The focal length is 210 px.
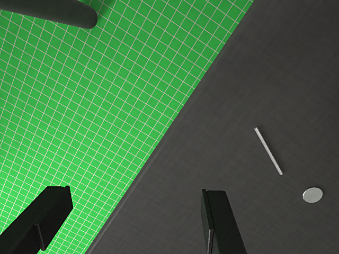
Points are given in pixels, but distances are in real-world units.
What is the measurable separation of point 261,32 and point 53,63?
1.004 metres

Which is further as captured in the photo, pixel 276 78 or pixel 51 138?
pixel 51 138

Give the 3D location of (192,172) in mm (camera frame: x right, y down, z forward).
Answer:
(23, 46, 213)

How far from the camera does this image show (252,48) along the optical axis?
0.171 m

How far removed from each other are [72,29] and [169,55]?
42.5 cm

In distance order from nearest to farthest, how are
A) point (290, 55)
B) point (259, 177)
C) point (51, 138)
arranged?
point (290, 55)
point (259, 177)
point (51, 138)

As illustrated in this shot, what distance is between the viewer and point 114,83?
96.6cm

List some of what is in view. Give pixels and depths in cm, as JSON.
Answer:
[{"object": "coin", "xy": [312, 194], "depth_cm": 21.2}]

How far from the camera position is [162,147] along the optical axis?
0.206 meters

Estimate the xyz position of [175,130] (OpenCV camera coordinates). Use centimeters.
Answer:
(0.5, 0.4, 19.9)

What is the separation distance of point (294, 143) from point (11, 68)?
1.173 metres

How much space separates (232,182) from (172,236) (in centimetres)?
9.7

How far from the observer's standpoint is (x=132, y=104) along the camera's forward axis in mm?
995

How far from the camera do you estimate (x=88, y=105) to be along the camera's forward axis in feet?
3.310

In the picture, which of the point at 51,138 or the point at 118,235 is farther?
the point at 51,138

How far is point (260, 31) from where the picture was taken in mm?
167

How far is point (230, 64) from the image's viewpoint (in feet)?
0.579

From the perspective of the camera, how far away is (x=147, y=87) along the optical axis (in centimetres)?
96.3
